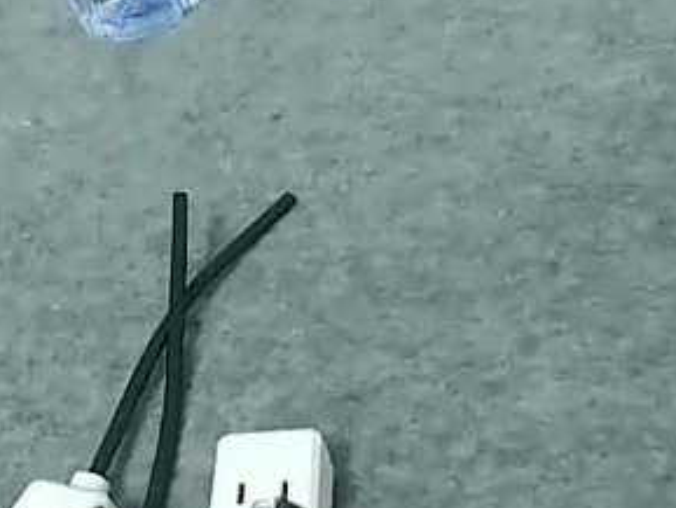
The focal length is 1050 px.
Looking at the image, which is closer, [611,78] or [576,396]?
[576,396]

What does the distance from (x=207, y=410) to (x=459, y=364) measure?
0.073 meters

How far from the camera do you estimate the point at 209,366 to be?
0.314 metres

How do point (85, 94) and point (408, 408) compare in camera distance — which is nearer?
point (408, 408)

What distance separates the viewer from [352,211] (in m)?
0.347

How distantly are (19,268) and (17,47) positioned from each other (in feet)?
0.432

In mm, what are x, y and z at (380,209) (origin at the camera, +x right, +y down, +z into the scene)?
(13, -14, 346)

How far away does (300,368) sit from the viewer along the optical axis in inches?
12.11

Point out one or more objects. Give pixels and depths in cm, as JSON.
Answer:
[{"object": "grey mat", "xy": [642, 265], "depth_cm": 31.2}]

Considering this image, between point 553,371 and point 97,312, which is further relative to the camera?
point 97,312

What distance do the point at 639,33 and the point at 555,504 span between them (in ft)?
0.597

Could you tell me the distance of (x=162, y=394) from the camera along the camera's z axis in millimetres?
309

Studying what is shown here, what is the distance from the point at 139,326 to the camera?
33.1 cm

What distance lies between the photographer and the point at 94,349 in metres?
0.329

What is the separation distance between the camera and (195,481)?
28.7 cm

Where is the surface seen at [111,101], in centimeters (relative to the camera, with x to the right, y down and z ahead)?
(-8.9, -6.0, 41.3)

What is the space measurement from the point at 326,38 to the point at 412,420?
0.582 feet

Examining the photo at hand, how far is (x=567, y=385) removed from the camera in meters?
0.289
